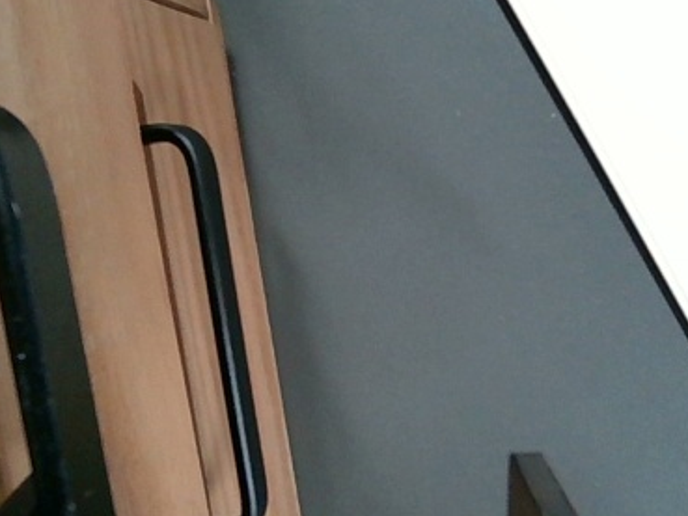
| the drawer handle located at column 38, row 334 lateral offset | Left 3.9cm |
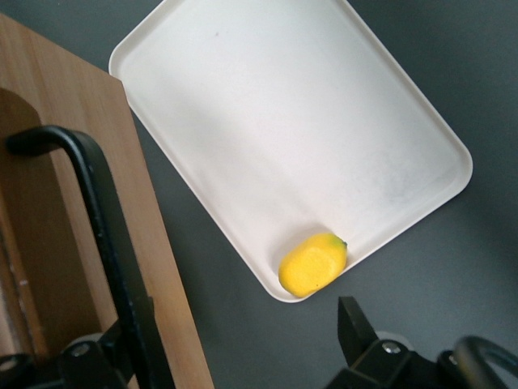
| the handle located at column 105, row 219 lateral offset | Left 4.3cm |
